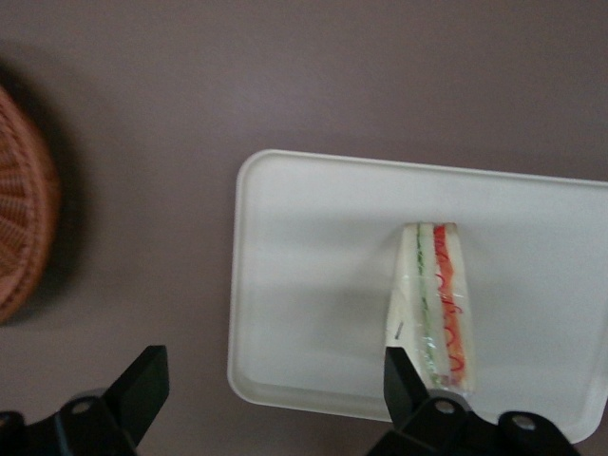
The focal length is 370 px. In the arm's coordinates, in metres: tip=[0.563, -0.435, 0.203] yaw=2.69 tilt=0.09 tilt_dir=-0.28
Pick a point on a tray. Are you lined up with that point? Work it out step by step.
Tray: at (313, 285)
Spot straight below the gripper: (311, 250)
Gap right in the image ~ 0.003 m
Gap up in the image ~ -0.036 m
Image right, in the arm's axes = (cos(yaw), sin(yaw)) = (cos(2.69), sin(2.69)) = (-0.900, 0.436)
Image up, in the arm's axes = (-sin(yaw), cos(yaw)) = (-0.436, -0.900)
Move = gap right * image right + gap up * image up = 0.003 * (-0.900, 0.436) + (-0.036) * (-0.436, -0.900) = (0.013, 0.034) m
Target = tip + move = (0.563, -0.435) + (0.013, 0.034) = (0.576, -0.401) m
Distance to move = sqrt(0.013**2 + 0.034**2) = 0.036 m
Lined up (within 0.02 m)? 0.036 >= 0.02, so no
